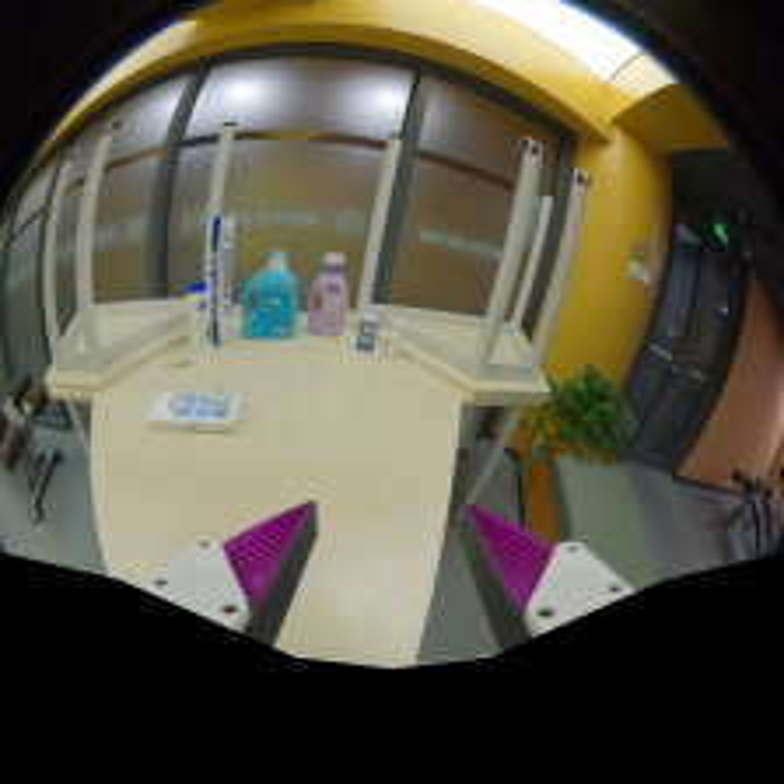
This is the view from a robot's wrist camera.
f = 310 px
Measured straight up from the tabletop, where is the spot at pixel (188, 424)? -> Its height is 2.1 centimeters.
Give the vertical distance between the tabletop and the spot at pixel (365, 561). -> Its height is 0.0 centimeters.
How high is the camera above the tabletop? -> It's 40.8 centimeters up.
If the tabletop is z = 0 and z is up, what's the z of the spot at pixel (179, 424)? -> Its height is 2.0 centimeters.
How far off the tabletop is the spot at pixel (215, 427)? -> Its height is 1.8 centimeters.
